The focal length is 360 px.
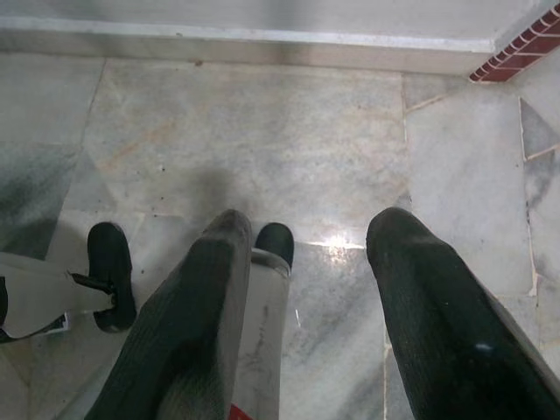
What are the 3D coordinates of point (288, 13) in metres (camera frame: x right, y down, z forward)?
(0.014, -0.289, 0.525)

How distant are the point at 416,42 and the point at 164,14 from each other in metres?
0.402

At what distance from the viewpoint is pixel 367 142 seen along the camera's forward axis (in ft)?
2.156

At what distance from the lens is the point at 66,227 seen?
66.7cm

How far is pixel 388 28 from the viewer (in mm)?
546

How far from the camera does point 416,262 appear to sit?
0.071 m

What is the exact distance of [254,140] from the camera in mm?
663

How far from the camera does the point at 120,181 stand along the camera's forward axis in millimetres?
667

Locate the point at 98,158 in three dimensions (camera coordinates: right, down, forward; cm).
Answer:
(-34.1, -9.3, 67.0)

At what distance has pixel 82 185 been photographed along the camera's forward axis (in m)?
0.669

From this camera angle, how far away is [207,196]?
66.0 centimetres

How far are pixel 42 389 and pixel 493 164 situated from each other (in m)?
0.926

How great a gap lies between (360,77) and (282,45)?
0.528 ft

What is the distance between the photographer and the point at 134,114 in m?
0.673

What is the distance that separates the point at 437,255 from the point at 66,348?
0.770 metres

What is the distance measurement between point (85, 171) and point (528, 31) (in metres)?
0.761

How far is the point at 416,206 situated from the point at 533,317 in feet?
0.920

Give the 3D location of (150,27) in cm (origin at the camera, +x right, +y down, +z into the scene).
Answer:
(-21.1, -29.8, 58.4)
